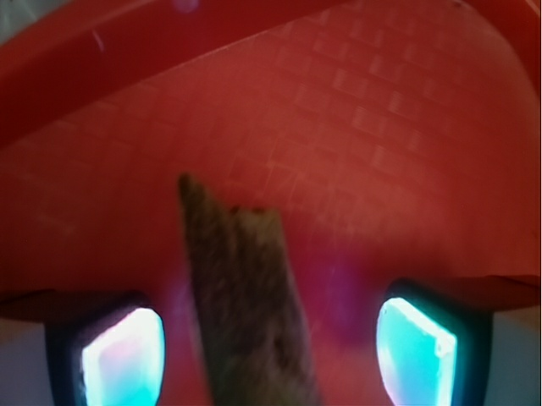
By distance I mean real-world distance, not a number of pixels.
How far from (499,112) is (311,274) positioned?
93mm

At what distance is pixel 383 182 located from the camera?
0.091m

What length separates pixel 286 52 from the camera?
0.095 m

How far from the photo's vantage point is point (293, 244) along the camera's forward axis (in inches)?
3.43

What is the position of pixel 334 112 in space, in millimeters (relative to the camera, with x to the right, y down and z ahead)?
(26, -32, 93)

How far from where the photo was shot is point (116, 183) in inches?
3.42

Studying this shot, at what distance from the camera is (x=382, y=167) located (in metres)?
0.091

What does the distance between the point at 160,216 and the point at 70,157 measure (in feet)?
0.116

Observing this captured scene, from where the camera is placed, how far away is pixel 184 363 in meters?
0.079

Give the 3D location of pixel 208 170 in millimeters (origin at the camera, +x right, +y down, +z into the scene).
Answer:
(-15, -12, 89)

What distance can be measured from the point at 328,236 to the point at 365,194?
0.018 m

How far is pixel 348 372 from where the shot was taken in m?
0.084

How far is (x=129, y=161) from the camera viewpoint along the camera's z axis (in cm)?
8.8

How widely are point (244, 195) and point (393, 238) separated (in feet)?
0.163

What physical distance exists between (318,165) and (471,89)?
0.221 ft

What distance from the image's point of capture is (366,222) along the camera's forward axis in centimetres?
8.9

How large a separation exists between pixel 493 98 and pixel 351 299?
0.302ft

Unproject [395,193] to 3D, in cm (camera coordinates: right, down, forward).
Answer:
(4.5, -0.5, 9.0)
